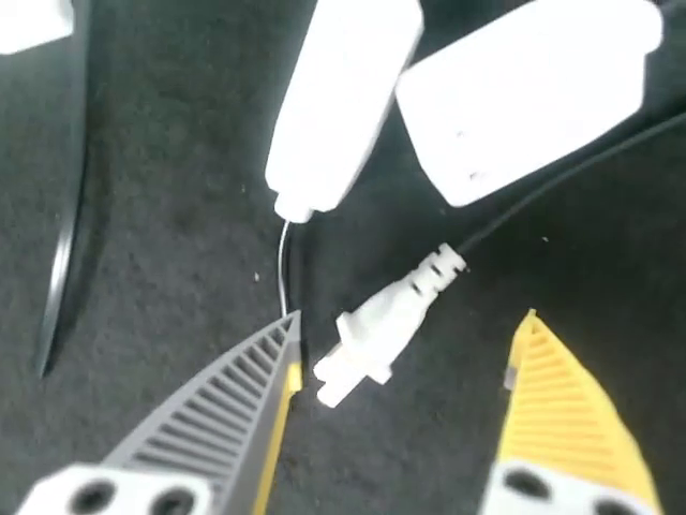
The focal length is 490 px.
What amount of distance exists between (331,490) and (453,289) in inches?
3.08

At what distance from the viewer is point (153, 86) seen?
5.55 inches

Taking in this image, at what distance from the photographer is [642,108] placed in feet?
0.392

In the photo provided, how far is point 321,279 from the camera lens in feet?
0.472

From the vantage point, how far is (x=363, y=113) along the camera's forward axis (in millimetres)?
106

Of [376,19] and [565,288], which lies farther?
[565,288]

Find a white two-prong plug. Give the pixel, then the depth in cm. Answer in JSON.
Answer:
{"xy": [375, 327], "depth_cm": 12.9}

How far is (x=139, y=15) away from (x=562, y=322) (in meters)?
0.145

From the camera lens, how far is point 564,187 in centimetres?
12.7

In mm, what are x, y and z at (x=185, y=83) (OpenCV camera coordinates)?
(-41, -48, 139)

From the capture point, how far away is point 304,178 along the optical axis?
0.113 meters

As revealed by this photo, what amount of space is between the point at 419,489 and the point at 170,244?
109 millimetres

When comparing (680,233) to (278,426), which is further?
(680,233)

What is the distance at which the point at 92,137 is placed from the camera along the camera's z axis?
0.148 metres

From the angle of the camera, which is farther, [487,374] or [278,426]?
[487,374]

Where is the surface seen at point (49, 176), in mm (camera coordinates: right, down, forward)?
(-88, -24, 153)

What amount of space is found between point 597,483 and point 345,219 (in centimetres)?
8.7

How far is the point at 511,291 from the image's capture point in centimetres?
13.5

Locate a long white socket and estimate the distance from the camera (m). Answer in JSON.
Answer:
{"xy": [343, 102], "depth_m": 0.106}

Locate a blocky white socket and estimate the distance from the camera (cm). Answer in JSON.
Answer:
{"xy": [531, 96], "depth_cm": 10.4}
